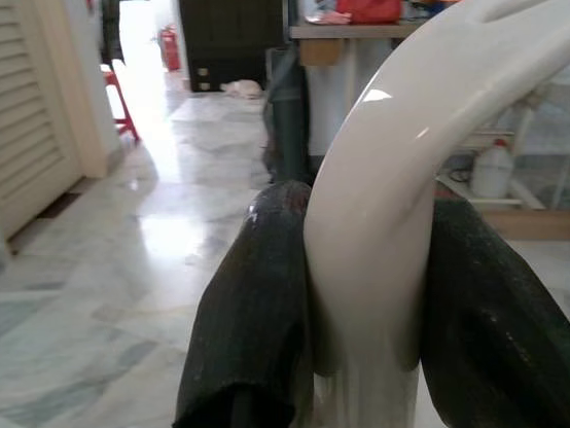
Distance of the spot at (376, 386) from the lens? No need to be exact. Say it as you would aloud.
seventy-six millimetres
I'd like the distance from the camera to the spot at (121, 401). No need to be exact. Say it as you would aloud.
nine hundred seventy-two millimetres
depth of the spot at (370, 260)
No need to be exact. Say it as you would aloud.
sixty millimetres
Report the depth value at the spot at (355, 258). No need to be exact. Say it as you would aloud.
sixty-one millimetres
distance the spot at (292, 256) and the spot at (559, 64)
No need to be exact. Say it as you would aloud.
sixty-two millimetres
